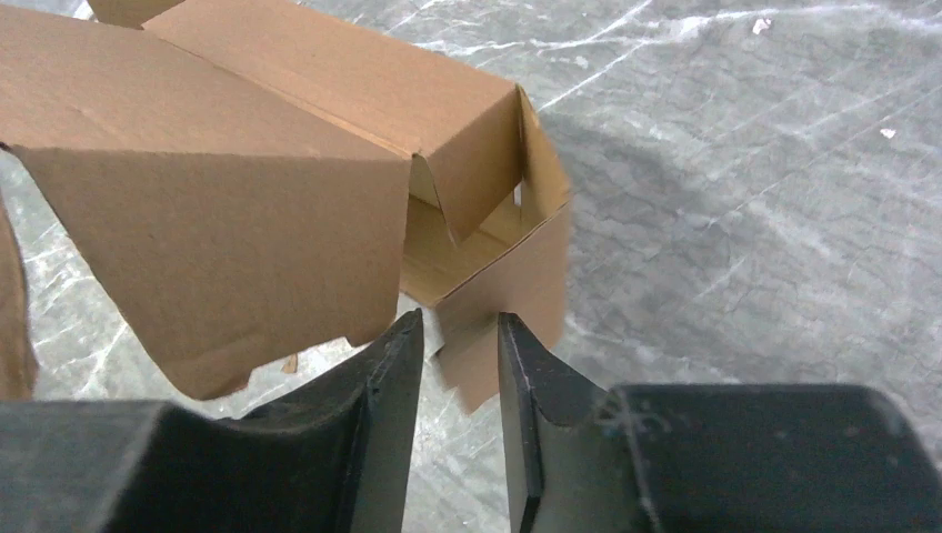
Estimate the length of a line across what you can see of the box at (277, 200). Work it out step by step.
Physical span ~ 12.4 cm
Endpoints: (44, 193), (568, 209)
Span in the image = sqrt((568 - 44)**2 + (209 - 193)**2) = 524 px
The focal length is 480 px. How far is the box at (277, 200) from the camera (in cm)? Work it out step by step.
Distance from the camera = focal length * physical span / span in the image = 480 * 12.4 / 524 = 11.4 cm
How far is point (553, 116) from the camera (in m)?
0.255
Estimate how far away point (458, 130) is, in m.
0.145
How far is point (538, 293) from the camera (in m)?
0.173
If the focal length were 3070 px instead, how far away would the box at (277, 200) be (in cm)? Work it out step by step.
Distance from the camera = focal length * physical span / span in the image = 3070 * 12.4 / 524 = 72.6 cm
